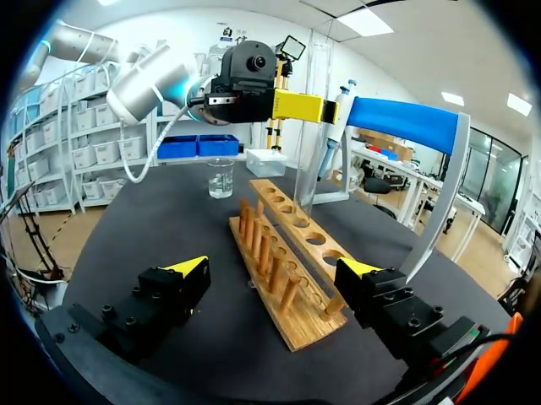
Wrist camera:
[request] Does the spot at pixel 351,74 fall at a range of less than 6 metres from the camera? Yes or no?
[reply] yes
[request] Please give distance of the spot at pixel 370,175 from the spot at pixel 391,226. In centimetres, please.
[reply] ~292.8 centimetres
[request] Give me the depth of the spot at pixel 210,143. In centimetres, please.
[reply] ~157.5 centimetres
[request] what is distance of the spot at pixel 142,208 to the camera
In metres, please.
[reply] ~0.321 metres
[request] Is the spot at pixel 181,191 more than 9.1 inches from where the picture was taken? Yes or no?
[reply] yes
